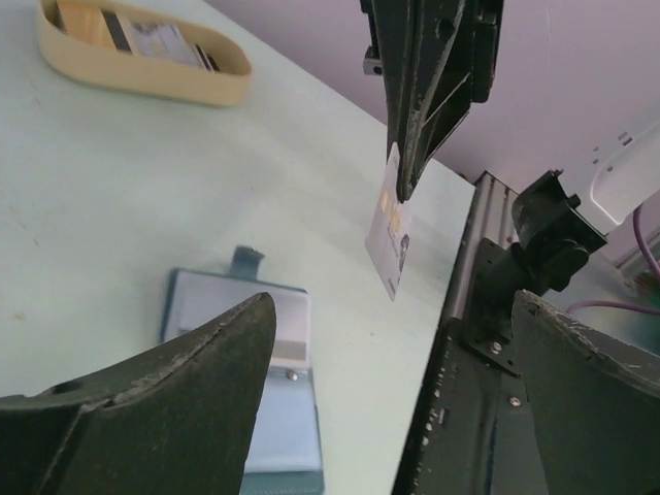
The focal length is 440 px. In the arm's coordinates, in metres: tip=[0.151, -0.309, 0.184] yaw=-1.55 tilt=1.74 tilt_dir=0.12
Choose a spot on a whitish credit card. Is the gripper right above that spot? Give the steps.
Whitish credit card: pixel (387, 241)
Going straight down, the gripper lands at: (240, 494)
Error right in the image: about 0.011 m
Error up in the image: about 0.072 m
Image right, in the arm's axes = (cos(yaw), sin(yaw)) = (cos(-1.55), sin(-1.55)) = (0.021, -1.000)
Image up, in the arm's axes = (-sin(yaw), cos(yaw)) = (1.000, 0.021)
Move = error right * image right + error up * image up = 0.011 * (0.021, -1.000) + 0.072 * (1.000, 0.021) = (0.072, -0.009) m
Target = tip + move = (0.151, -0.309) + (0.072, -0.009) = (0.223, -0.318) m
Distance to move = sqrt(0.072^2 + (-0.009)^2) = 0.073 m
Lined up (within 0.02 m)? 0.073 >= 0.02, so no
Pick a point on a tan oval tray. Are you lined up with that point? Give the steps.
Tan oval tray: pixel (104, 67)
Going straight down, the gripper lands at: (240, 494)
Error right in the image: about -0.221 m
Error up in the image: about 0.304 m
Image right, in the arm's axes = (cos(yaw), sin(yaw)) = (cos(-1.55), sin(-1.55)) = (0.021, -1.000)
Image up, in the arm's axes = (-sin(yaw), cos(yaw)) = (1.000, 0.021)
Move = error right * image right + error up * image up = -0.221 * (0.021, -1.000) + 0.304 * (1.000, 0.021) = (0.299, 0.227) m
Target = tip + move = (0.151, -0.309) + (0.299, 0.227) = (0.450, -0.082) m
Distance to move = sqrt(0.299^2 + 0.227^2) = 0.375 m
Lined up (within 0.02 m)? 0.375 >= 0.02, so no
